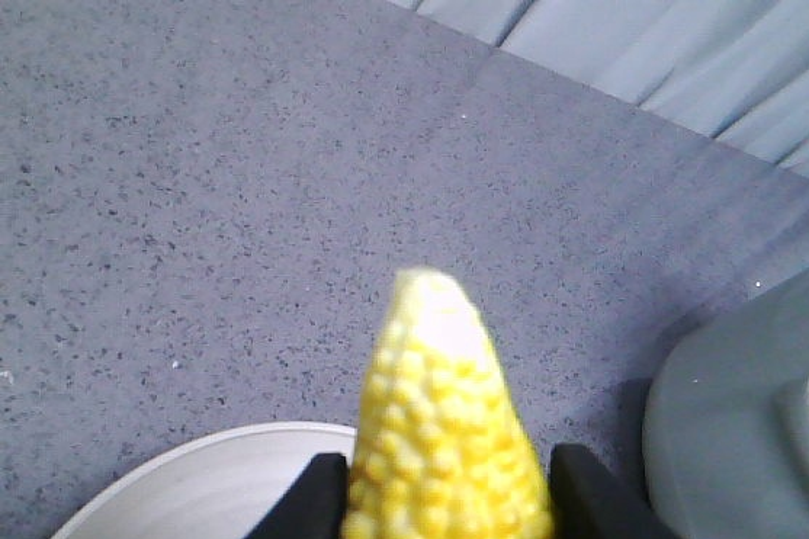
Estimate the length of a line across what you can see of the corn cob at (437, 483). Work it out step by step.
Actual span ≈ 2.8 cm
Edge pixels: (350, 483), (545, 483)
Apparent span = 545 − 350 = 195 px
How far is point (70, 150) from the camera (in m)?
0.30
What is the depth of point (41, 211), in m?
0.27
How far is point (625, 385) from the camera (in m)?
0.43
